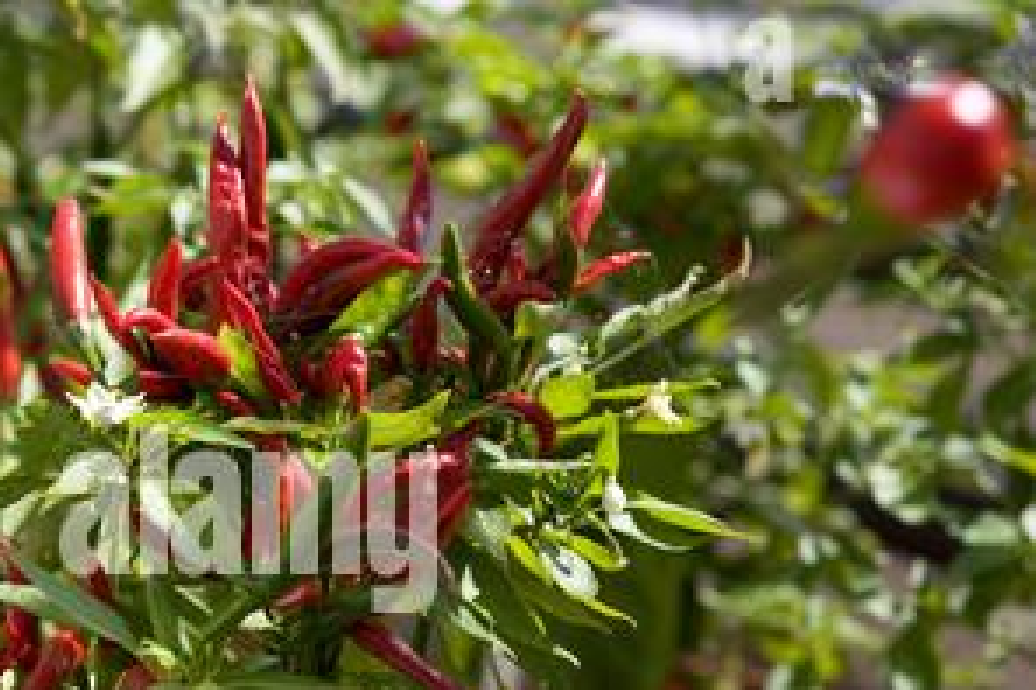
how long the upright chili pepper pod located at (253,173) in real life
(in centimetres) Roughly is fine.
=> Probably 5 centimetres.
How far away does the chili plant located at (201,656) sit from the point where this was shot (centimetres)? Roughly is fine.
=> 99 centimetres or so.
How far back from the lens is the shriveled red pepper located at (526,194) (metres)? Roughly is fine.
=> The camera is 1.04 metres from the shriveled red pepper located at (526,194).
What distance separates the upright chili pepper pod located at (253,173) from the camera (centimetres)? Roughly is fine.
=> Looks like 106 centimetres.
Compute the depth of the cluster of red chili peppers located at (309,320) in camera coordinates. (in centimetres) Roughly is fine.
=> About 105 centimetres from the camera.
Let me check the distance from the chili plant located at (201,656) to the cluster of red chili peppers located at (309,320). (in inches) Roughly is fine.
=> The distance is about 5 inches.
